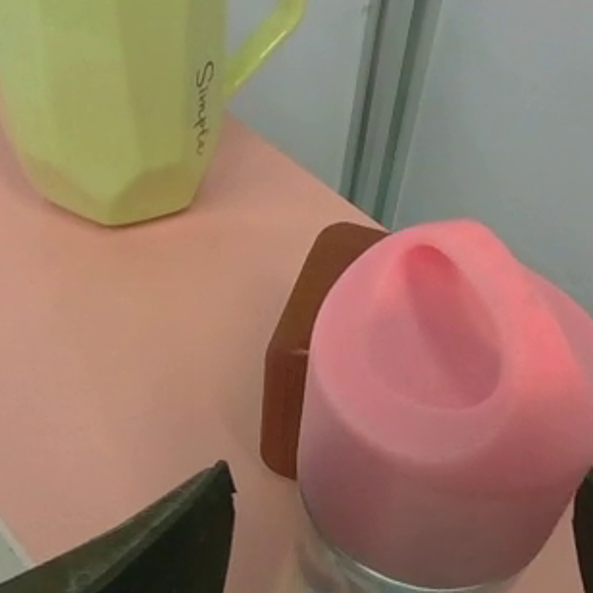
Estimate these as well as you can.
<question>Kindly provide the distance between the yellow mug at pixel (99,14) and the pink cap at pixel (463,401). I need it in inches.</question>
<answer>7.4</answer>
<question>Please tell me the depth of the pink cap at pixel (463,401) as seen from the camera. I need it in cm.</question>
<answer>9.0</answer>
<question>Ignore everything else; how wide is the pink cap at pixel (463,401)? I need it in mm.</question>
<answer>39</answer>
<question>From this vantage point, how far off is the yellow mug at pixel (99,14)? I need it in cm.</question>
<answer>21.2</answer>
